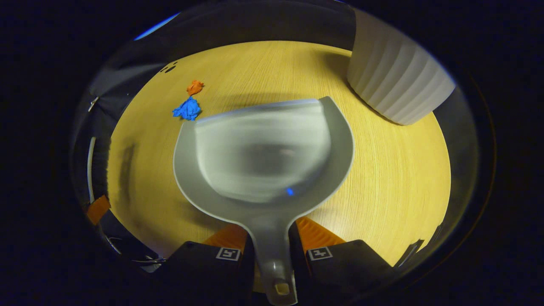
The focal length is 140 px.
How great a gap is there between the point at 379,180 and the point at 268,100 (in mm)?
214

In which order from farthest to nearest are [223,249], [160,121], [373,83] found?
[160,121]
[373,83]
[223,249]

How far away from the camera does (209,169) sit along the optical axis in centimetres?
16.4

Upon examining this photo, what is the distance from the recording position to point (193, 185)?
137 mm

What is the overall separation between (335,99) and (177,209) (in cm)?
32.0

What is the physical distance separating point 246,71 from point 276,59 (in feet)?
0.290

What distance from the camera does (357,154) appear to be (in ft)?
0.524

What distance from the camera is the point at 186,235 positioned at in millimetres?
135

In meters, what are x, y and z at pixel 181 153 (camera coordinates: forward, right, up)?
(0.146, -0.117, 0.004)

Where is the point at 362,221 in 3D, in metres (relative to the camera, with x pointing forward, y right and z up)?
(0.128, 0.116, -0.095)

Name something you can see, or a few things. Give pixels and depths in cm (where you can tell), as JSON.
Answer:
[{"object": "orange scrap", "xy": [194, 87], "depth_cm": 21.0}, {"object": "dustpan", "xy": [263, 157], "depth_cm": 16.3}, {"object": "garbage bin", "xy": [395, 80]}, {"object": "blue scrap", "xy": [187, 109], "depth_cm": 18.3}]

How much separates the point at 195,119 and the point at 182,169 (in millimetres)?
111

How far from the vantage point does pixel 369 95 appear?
0.163 m

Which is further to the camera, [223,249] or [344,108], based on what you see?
[344,108]

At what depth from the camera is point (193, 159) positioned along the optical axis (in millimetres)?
162

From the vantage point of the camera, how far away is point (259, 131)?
0.172m

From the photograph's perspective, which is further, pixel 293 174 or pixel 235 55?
pixel 235 55

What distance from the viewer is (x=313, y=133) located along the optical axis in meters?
0.165
